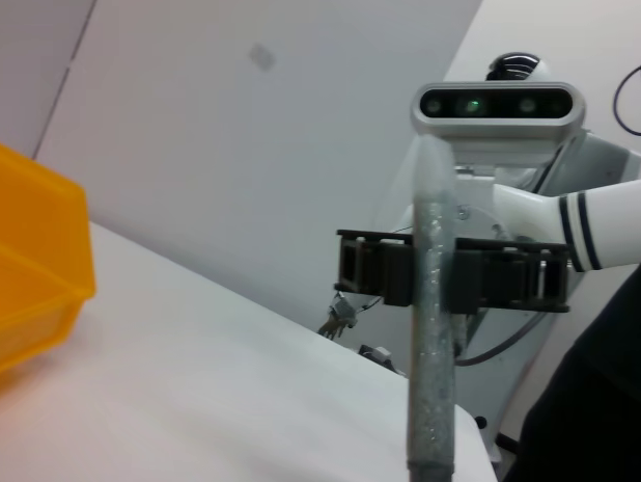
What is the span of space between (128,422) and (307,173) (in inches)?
16.09

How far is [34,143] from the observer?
0.740 metres

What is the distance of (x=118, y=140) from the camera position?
744 mm

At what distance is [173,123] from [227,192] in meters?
0.101

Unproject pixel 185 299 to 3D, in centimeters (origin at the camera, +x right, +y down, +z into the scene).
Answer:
(-14.0, 6.1, 65.3)

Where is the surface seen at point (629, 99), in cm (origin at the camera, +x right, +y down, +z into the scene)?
(115.5, -53.2, 241.0)

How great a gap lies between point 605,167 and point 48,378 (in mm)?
1935

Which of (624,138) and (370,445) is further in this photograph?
(624,138)

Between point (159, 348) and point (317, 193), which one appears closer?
point (159, 348)

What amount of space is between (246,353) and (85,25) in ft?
1.373

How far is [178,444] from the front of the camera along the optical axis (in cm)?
41.2

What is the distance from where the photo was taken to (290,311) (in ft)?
2.582

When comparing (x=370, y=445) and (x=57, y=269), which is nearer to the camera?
(x=57, y=269)

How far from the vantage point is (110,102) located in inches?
28.95

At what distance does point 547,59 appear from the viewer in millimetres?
2368

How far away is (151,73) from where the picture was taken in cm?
72.8

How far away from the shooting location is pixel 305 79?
72.7 centimetres

